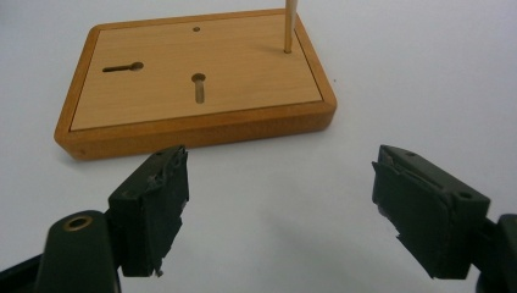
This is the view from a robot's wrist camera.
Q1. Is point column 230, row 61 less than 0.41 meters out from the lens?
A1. yes

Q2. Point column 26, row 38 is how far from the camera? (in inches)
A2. 9.5 inches

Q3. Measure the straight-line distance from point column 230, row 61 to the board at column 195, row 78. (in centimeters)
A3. 2.8 centimeters

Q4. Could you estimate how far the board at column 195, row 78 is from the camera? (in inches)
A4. 7.1 inches

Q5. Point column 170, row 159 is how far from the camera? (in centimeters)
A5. 8.5 centimeters

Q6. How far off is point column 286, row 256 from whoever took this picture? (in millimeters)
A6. 139 millimeters

